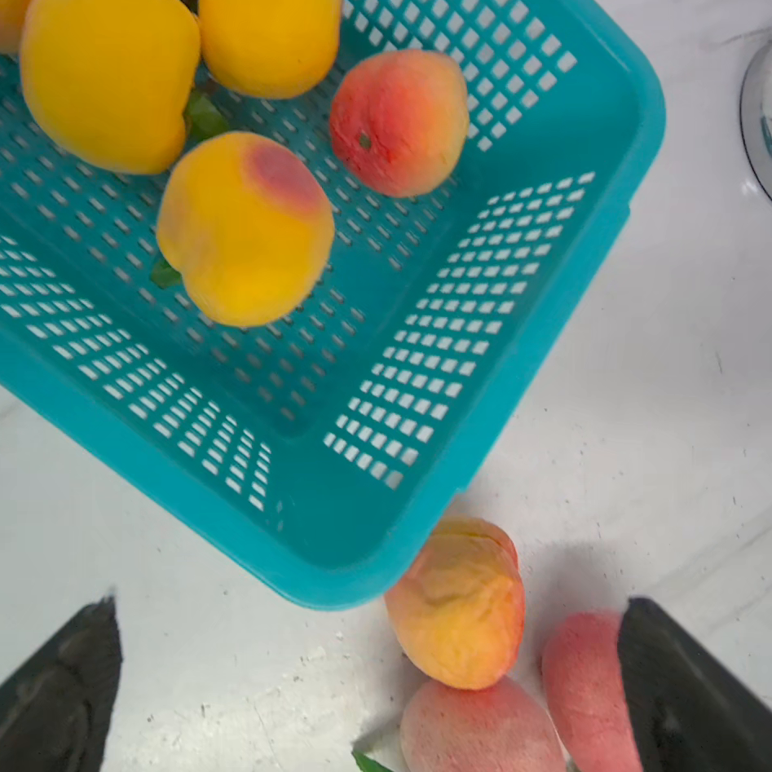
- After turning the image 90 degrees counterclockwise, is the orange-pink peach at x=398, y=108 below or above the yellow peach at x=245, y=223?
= above
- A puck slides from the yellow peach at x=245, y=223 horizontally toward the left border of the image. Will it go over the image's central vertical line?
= no
